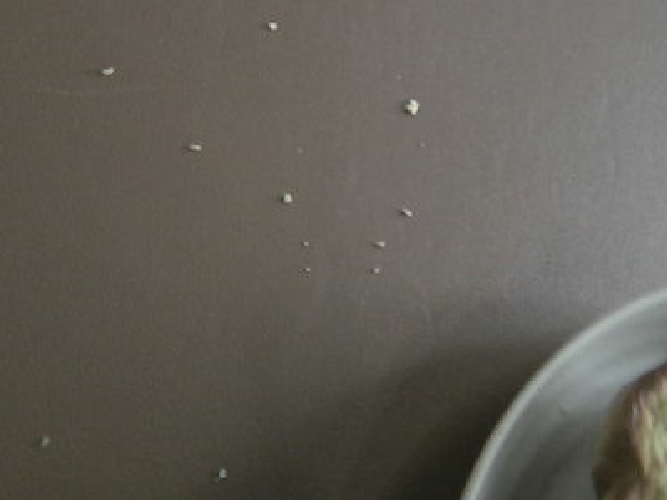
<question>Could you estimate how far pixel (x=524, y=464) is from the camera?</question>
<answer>18.2 centimetres</answer>
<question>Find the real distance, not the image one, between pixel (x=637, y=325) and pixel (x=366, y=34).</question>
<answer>10.6 centimetres</answer>
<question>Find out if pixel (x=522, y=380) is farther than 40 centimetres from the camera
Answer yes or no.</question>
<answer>no</answer>
